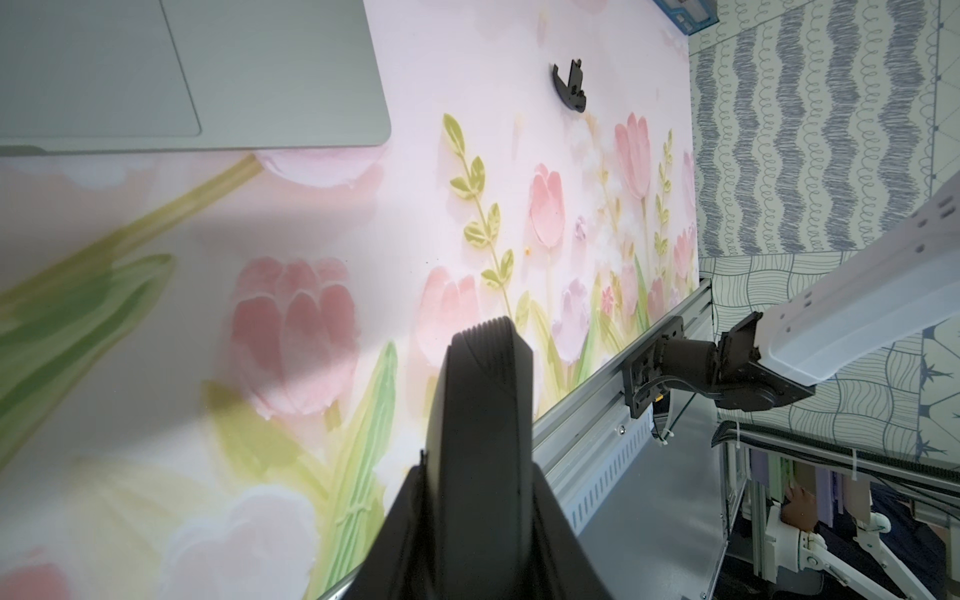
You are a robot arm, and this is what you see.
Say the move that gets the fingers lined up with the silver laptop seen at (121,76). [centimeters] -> 12.2 to the left / 9.8 up
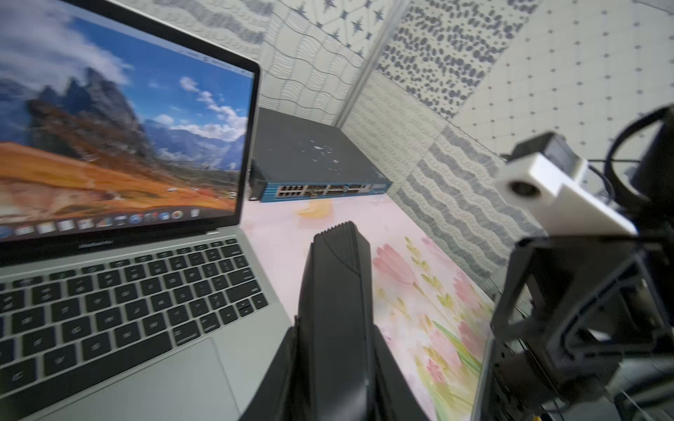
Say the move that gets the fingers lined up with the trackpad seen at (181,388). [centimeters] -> 12.7 to the left / 12.9 down
